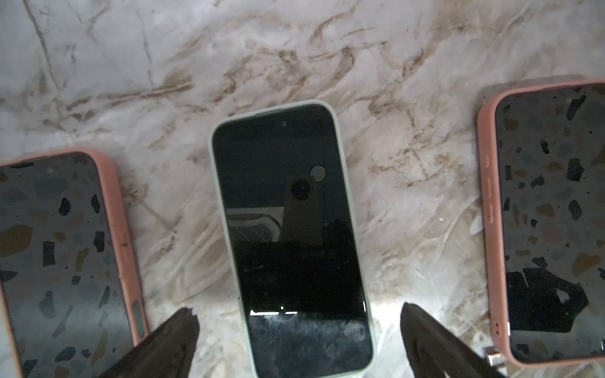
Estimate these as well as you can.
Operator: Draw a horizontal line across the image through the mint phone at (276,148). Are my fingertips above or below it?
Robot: In the image, the fingertips are below the mint phone at (276,148).
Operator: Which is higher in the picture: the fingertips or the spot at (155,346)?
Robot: In the picture, the fingertips appear higher than the spot at (155,346).
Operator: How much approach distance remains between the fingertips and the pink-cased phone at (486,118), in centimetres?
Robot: Roughly 6.3 centimetres ahead of the tips.
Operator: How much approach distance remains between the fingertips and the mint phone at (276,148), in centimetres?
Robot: Roughly 5.4 centimetres ahead of the tips.
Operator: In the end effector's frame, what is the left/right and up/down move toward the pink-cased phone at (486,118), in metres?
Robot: Shift 0.106 metres to the right and 0.071 metres up.
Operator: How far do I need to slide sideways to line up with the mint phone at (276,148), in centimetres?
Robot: Estimate: 1.3 centimetres to the left.
